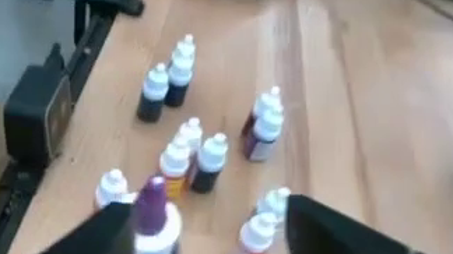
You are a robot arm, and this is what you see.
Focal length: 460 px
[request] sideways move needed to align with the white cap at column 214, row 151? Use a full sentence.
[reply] The side-to-side move that centers the gripper on the white cap at column 214, row 151 is 1.7 centimetres right.
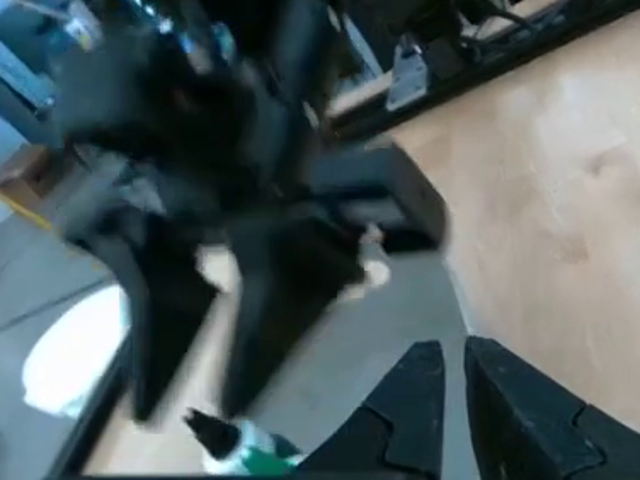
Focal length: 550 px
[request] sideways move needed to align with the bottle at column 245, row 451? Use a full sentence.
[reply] The side-to-side move that centers the gripper on the bottle at column 245, row 451 is 6.4 centimetres left.
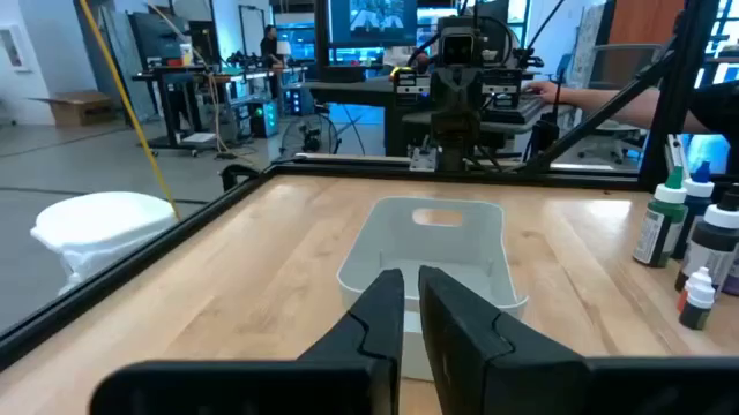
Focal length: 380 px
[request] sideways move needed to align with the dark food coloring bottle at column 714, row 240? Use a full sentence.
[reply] The side-to-side move that centers the gripper on the dark food coloring bottle at column 714, row 240 is 31.5 centimetres right.
